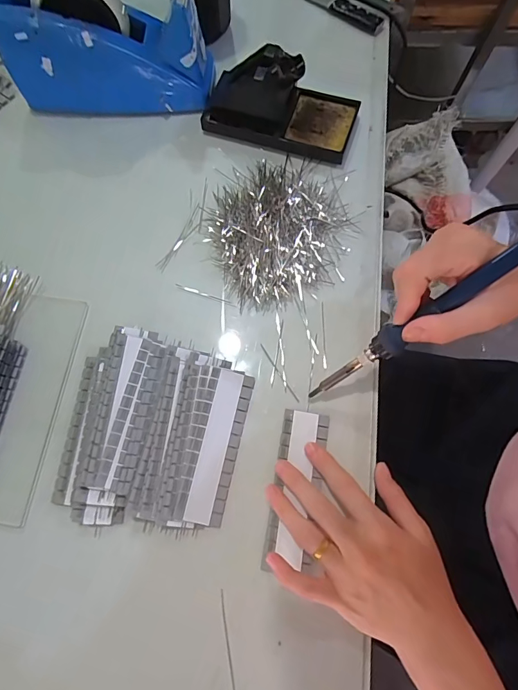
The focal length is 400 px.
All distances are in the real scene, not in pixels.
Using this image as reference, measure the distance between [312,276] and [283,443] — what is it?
159 mm

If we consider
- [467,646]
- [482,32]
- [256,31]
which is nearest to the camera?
[467,646]

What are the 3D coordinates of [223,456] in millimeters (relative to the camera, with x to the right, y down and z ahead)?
(-30, 94, 343)

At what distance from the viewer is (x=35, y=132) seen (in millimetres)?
446

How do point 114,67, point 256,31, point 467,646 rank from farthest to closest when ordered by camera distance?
point 256,31, point 114,67, point 467,646

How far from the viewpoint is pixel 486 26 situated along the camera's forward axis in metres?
0.998

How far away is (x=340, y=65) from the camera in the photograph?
0.489 meters

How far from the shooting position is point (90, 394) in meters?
0.356

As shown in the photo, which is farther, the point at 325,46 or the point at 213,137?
the point at 325,46

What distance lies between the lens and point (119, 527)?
33.4 cm

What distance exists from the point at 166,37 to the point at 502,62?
114.1cm

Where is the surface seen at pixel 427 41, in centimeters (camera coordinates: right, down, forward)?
(43.3, -78.2, 102.0)

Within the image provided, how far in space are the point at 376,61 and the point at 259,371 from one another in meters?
0.405

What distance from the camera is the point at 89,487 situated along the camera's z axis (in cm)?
32.0

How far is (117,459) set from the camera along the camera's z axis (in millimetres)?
328

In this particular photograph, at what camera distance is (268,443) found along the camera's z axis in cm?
35.3

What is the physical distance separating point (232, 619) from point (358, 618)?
3.69 inches

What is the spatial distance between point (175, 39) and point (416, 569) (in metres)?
0.509

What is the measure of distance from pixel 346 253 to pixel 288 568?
11.00 inches

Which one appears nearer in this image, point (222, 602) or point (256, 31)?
point (222, 602)

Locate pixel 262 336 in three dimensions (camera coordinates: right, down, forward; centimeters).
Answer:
(0.3, -0.8, 37.7)

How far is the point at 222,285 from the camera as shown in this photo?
38.9cm

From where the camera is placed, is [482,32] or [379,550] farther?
[482,32]
